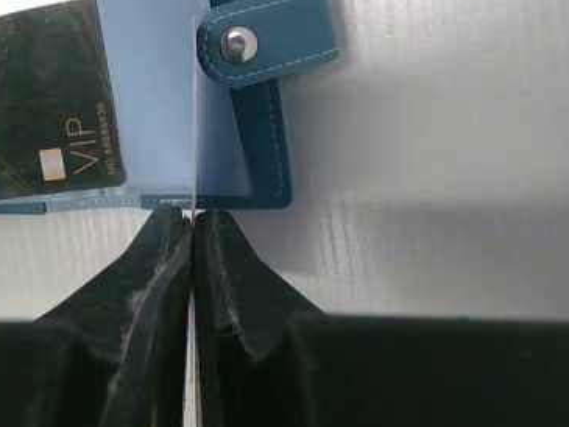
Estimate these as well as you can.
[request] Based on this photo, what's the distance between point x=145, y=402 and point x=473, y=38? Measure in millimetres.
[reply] 137 millimetres.
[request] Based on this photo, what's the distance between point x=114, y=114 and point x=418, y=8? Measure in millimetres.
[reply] 93 millimetres.
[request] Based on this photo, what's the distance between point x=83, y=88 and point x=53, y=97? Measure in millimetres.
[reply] 13 millimetres.
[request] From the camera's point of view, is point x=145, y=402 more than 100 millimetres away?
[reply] No.
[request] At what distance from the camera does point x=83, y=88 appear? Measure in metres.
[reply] 0.185 metres.
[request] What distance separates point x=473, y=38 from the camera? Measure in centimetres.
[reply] 15.7 centimetres.
